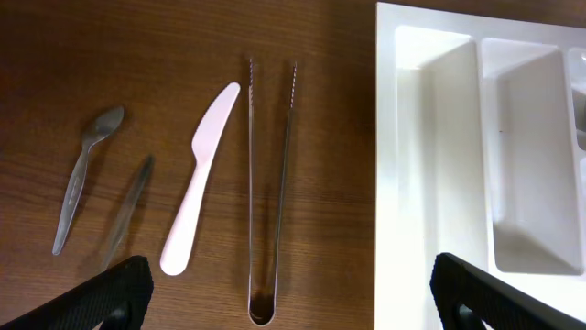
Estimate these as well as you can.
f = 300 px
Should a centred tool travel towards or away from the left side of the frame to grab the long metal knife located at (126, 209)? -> towards
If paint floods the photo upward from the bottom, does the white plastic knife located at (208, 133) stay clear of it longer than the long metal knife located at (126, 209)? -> yes
